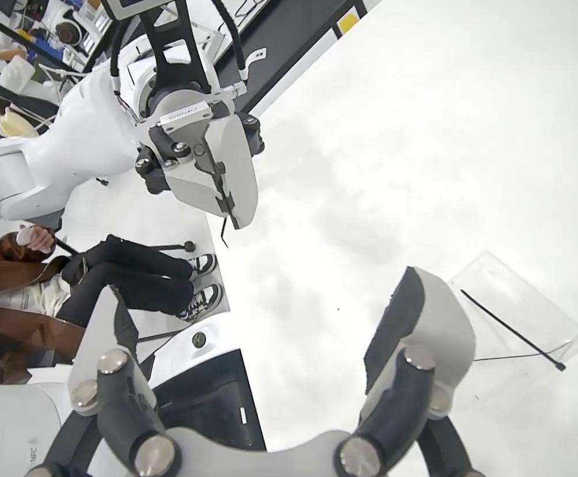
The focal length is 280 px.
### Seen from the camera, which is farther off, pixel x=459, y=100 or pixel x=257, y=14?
Of pixel x=459, y=100 and pixel x=257, y=14, the camera is farther from pixel x=257, y=14.

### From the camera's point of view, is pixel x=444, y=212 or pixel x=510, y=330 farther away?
Comparing how far pixel x=510, y=330 and pixel x=444, y=212 are from the camera, the farther is pixel x=444, y=212.

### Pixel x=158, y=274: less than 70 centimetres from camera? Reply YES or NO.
NO.

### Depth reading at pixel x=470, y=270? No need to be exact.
In camera coordinates, pixel x=470, y=270 has a depth of 27 centimetres.

